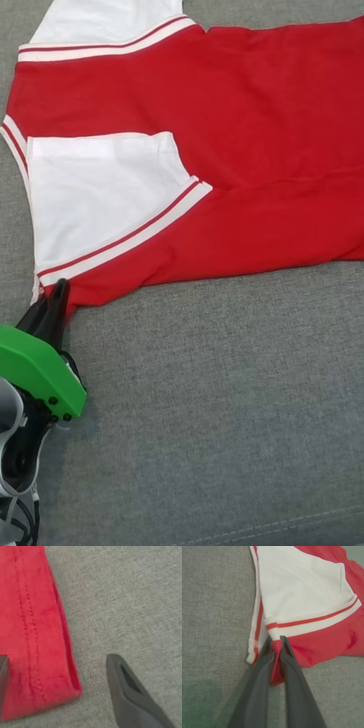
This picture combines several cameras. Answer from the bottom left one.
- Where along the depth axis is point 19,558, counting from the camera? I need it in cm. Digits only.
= 13.2
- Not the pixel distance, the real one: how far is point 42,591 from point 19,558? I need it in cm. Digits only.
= 2.8
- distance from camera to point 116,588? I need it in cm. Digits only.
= 13.8
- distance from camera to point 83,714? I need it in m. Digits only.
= 0.107
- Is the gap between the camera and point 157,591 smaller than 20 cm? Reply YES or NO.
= YES.
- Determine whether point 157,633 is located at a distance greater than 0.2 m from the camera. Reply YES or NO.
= NO.
